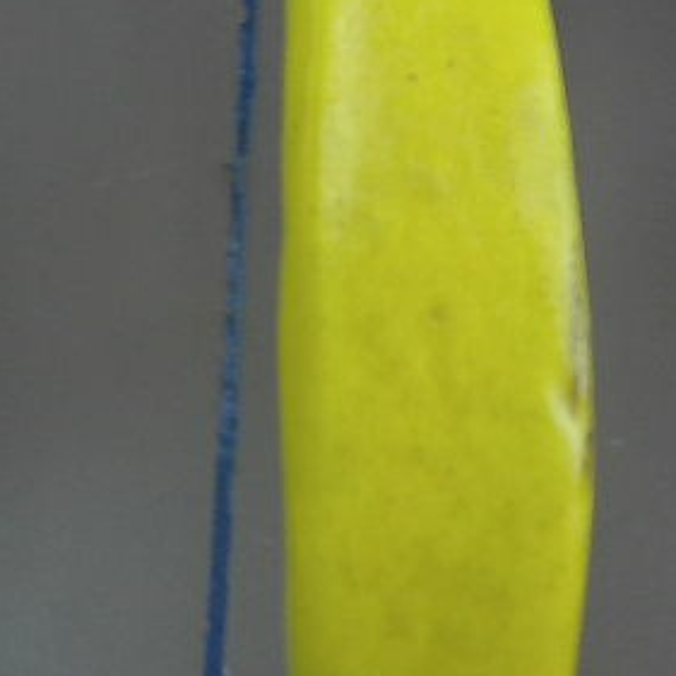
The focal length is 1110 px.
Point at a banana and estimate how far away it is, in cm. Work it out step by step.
Location: (434, 366)
Opposite edges: (282, 273), (583, 266)
Size in the image = √((583 - 282)² + (273 - 266)²) = 301 px
Actual size ≈ 3.0 cm
Depth = focal length × actual size / size in the image = 1110 × 3.0 / 301 = 11.1 cm
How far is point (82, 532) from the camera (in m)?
0.521
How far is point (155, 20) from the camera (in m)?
0.490
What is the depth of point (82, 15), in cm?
50.8
